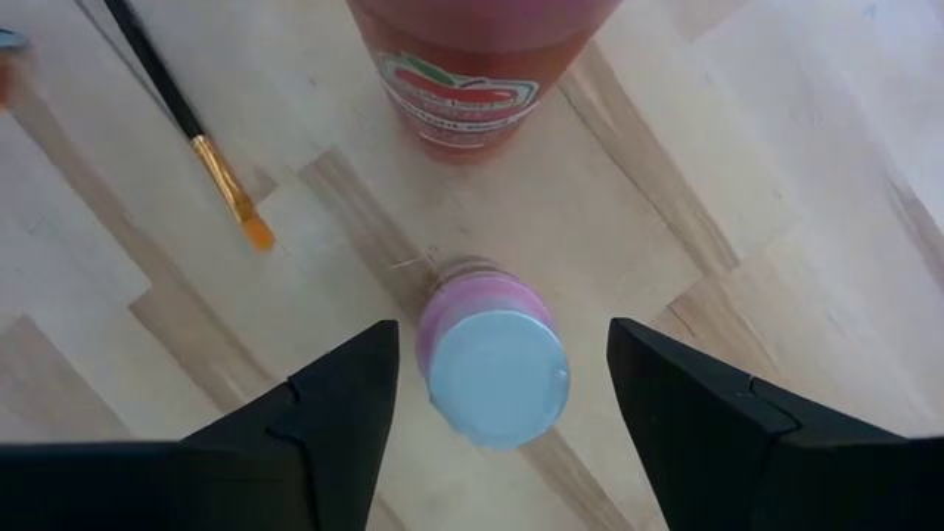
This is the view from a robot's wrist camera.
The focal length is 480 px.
Sweeping your gaze down the frame from its upper edge, which would you notice first, the red bottle at pixel 474,56 or the small pink paint bottle at pixel 490,351?
Options: the red bottle | the small pink paint bottle
the red bottle

Sorting the small pink paint bottle at pixel 490,351 and the red bottle at pixel 474,56 by pixel row counted from the top, largest first, which ends up first in the list: the small pink paint bottle at pixel 490,351 or the red bottle at pixel 474,56?
Options: the small pink paint bottle | the red bottle
the small pink paint bottle

